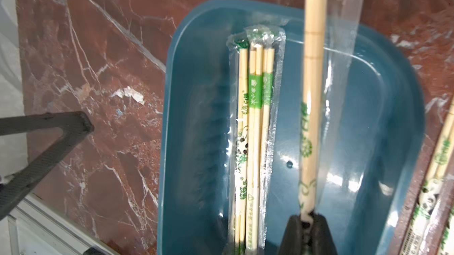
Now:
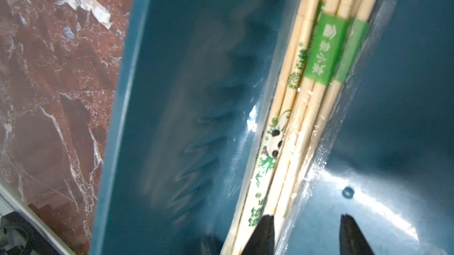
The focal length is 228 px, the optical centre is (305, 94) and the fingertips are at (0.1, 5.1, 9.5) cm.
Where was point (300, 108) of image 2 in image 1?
[252, 124]
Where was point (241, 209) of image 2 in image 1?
[234, 190]
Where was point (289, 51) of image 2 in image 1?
[239, 95]
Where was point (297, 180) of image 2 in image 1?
[261, 164]
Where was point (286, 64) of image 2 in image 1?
[239, 102]
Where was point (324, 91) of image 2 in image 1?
[260, 112]
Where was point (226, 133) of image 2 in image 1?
[217, 148]
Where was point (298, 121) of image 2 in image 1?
[253, 130]
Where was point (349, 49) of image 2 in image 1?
[266, 88]
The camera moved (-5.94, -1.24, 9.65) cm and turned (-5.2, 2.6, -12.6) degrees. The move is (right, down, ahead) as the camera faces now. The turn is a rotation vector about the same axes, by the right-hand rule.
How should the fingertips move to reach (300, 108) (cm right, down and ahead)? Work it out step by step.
Match in image 1: (252, 124)
Lens distortion: small
Corrected for the turn = (252, 124) rotated by (5.2, -2.6, 12.6) degrees = (238, 90)
Parallax in x = 238 - 300 = -62 px
Pixels from centre = 238 - 305 = -67 px
Depth = (focal length * move right - pixels from centre * move ahead) / parallax = (228 * (-5.94) - (-67) * 9.65) / (-62) = (-1354.32 - (-646.55)) / (-62) = -707.77 / (-62) = 11.4 cm
Right of the camera = (x - centre x) * depth / focal length = (300 - 305) * 11.4 / 228 = -0.2 cm
Down from the camera = (y - centre y) * depth / focal length = (108 - 94) * 11.4 / 228 = 0.7 cm
Offset = (right, down, depth) - fingertips = (-0.2, 0.7, 11.4) - (0.1, 5.1, 9.5) = (-0.3, -4.4, 1.9) cm
Would the fingertips close on that exact spot? no
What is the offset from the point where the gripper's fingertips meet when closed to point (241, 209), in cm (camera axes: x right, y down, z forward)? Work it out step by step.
Match in image 1: (234, 190)
Lens distortion: small
Corrected for the turn = (234, 190) rotated by (5.2, -2.6, 12.6) degrees = (208, 150)
Parallax in y = 150 - 209 = -59 px
Pixels from centre = 150 - 94 = 56 px
Depth = (focal length * move down - pixels from centre * move ahead) / parallax = (228 * (-1.24) - 56 * 9.65) / (-59) = (-282.72 - 540.4) / (-59) = -823.12 / (-59) = 14.0 cm
Right of the camera ~ -3.9 cm
Down from the camera ~ 6.6 cm
Offset = (right, down, depth) - fingertips = (-3.9, 6.6, 14.0) - (0.1, 5.1, 9.5) = (-4.0, 1.5, 4.5) cm
Would the fingertips close on that exact spot? no
